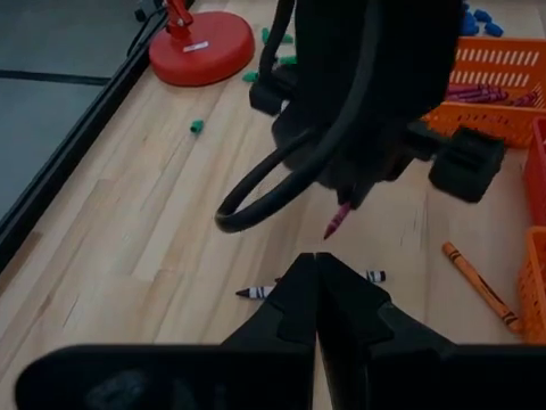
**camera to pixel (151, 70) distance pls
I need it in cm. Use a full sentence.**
Pixel (151, 70) is at a depth of 53.2 cm.

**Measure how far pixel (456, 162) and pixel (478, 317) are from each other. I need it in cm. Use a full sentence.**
Going straight from pixel (456, 162) to pixel (478, 317) covers 13.7 cm.

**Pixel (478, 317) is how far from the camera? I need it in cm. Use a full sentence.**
The estimated depth of pixel (478, 317) from the camera is 27.8 cm.

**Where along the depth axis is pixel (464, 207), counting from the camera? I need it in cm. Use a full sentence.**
The camera sees pixel (464, 207) at a depth of 33.3 cm.

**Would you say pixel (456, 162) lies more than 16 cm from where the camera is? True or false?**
True.

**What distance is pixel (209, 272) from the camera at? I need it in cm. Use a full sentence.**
Pixel (209, 272) is at a depth of 33.3 cm.

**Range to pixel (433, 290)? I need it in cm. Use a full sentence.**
From the lens, pixel (433, 290) is about 29.4 cm away.

